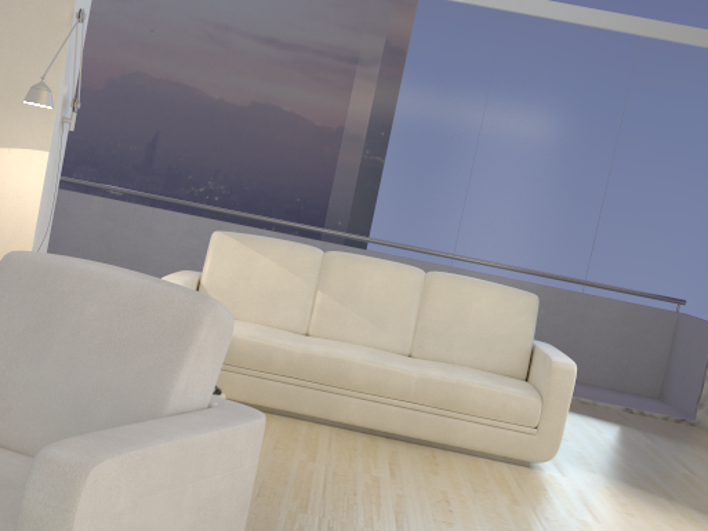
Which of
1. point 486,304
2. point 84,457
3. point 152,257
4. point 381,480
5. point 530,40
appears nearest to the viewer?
point 84,457

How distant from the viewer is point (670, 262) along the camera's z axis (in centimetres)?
933

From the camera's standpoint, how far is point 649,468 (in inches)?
276

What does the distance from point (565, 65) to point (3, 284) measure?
6.87 meters

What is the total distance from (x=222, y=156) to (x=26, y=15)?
27.3 ft

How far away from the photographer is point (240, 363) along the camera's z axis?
6.19 m

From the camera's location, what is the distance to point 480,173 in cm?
931

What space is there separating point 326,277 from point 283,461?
181cm

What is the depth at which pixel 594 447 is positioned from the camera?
7.34 metres

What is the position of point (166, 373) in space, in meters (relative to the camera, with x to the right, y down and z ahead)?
(-0.43, 0.25, 2.81)

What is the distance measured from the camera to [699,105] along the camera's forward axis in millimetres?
9275

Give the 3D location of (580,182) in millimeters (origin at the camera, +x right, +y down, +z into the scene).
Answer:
(1671, -610, 9309)

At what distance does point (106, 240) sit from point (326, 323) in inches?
167

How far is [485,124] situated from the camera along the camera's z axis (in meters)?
9.29

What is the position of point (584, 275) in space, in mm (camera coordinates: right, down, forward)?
(1715, 77, 9344)

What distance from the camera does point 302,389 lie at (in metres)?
6.20

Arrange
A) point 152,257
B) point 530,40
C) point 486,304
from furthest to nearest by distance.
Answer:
point 152,257 → point 530,40 → point 486,304

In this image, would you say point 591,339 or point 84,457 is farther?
point 591,339

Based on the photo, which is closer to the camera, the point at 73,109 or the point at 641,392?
the point at 73,109

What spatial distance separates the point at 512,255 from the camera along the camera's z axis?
9339 mm

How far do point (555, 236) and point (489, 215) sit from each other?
0.51 m

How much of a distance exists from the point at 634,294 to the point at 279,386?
4.01 meters

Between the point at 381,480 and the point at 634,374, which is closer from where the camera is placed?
the point at 381,480
